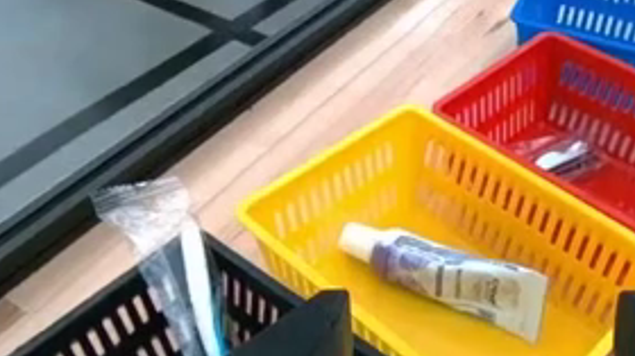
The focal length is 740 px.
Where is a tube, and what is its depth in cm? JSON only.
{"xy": [493, 289], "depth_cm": 32.4}
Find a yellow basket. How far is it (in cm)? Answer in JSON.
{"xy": [407, 175], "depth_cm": 37.5}
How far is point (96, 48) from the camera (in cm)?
194.8
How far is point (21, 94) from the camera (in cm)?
177.4
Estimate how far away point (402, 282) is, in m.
0.340
